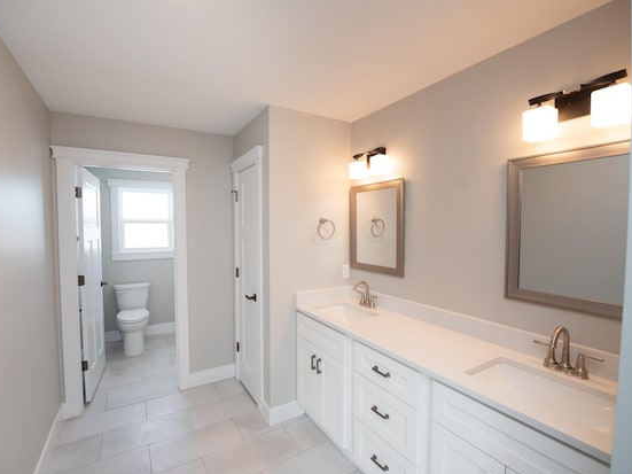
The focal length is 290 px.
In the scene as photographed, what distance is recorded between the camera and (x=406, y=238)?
7.16 ft

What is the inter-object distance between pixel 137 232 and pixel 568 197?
452 centimetres

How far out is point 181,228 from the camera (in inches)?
105

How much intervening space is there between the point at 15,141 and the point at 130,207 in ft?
8.51

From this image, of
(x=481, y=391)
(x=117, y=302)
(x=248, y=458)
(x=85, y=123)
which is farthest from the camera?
(x=117, y=302)

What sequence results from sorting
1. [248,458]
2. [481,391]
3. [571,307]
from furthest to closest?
1. [248,458]
2. [571,307]
3. [481,391]

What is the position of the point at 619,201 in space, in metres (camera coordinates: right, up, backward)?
(1.25, 0.15, -1.28)

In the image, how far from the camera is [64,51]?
1436 mm

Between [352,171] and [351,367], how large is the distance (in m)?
1.52

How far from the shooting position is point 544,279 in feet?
4.95

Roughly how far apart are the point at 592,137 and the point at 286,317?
6.81 ft

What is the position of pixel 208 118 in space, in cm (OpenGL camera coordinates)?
(-95, 103, -243)

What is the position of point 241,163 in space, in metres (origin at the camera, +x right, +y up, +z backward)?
(-0.70, 0.68, -2.60)

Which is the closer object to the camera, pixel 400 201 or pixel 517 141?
pixel 517 141

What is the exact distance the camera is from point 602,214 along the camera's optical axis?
4.36 ft

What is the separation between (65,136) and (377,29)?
8.16 feet

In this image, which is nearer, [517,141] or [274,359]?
[517,141]

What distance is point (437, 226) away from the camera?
197 cm

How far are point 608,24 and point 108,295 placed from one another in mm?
5002

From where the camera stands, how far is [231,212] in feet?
9.62

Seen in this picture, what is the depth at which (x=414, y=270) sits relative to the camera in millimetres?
2129

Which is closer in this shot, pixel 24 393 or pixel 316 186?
pixel 24 393

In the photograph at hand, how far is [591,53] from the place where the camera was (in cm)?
135
